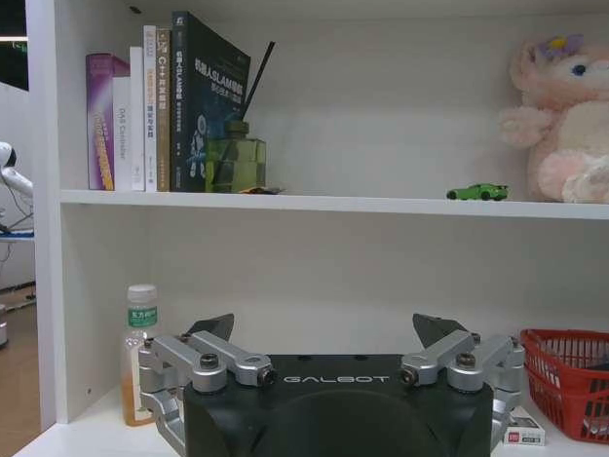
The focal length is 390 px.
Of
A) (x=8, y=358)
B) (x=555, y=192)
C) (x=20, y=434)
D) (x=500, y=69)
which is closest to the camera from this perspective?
(x=555, y=192)

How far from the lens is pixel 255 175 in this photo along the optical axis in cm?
60.5

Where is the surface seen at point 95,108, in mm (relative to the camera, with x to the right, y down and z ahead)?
(-314, -181, 577)

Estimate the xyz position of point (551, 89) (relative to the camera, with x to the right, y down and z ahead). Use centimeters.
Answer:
(38.0, -21.5, 59.0)

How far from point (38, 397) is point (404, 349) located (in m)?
2.163

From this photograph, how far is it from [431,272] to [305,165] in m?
0.310

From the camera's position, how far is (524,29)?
26.10 inches

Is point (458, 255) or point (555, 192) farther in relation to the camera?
point (458, 255)

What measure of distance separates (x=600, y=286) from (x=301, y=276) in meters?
0.544

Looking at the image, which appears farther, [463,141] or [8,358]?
[8,358]

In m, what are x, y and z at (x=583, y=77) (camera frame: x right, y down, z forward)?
(0.413, -0.224, 0.567)

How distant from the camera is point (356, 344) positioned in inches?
29.27

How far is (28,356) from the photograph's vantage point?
249.7cm

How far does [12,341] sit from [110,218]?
2.859m

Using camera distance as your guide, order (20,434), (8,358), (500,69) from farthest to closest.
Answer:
(8,358)
(20,434)
(500,69)

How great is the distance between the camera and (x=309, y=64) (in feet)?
2.334

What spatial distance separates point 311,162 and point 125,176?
1.060ft

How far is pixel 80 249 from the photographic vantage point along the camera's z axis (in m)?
0.574

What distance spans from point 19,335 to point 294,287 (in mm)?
3044

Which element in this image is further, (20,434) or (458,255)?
(20,434)

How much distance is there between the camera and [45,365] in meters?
0.795

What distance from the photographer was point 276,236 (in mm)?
744

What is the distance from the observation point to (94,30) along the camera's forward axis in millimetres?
589
